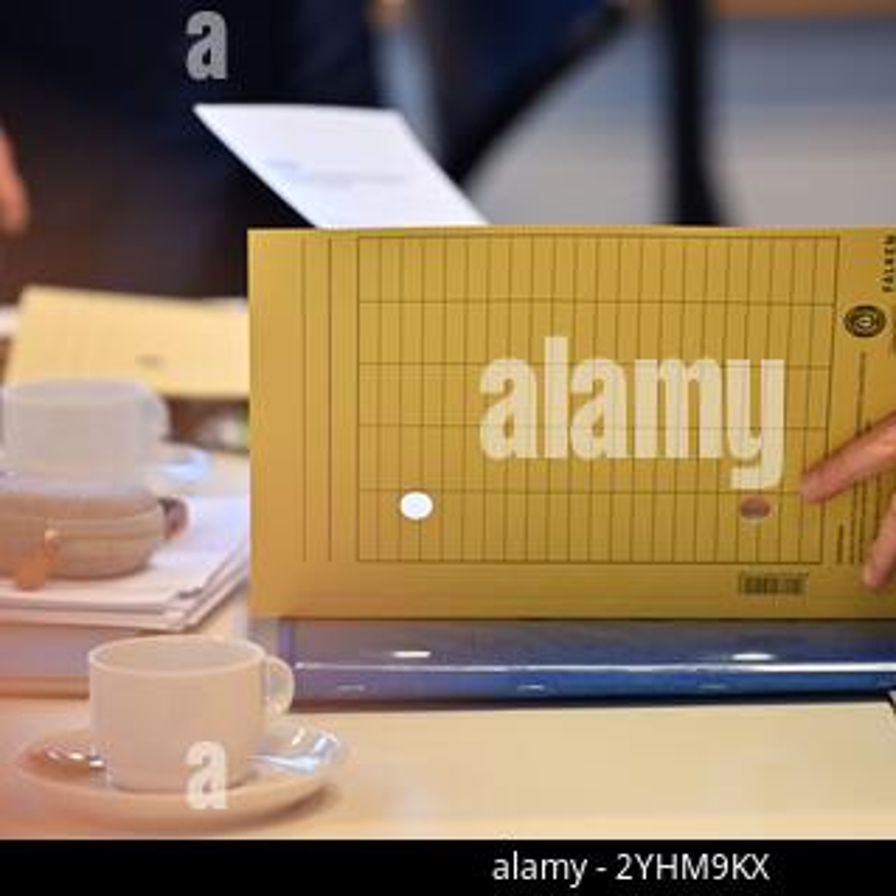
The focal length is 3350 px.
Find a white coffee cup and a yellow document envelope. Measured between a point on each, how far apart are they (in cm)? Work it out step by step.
White coffee cup: at (181, 709), depth ≈ 146.9 cm
Yellow document envelope: at (577, 419), depth ≈ 162.7 cm
Difference across the image ≈ 21.3 cm
Depth difference = 162.7 − 146.9 = 15.8 cm
Total distance = √(difference across the image² + depth difference²) = √(21.3² + 15.8²) = 26.5 cm
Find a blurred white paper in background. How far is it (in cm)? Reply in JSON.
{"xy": [341, 164], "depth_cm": 189.3}
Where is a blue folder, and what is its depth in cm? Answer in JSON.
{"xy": [610, 655], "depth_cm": 163.8}
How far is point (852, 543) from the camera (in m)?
1.653
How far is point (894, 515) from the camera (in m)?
1.637
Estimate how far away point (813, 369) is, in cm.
162.5
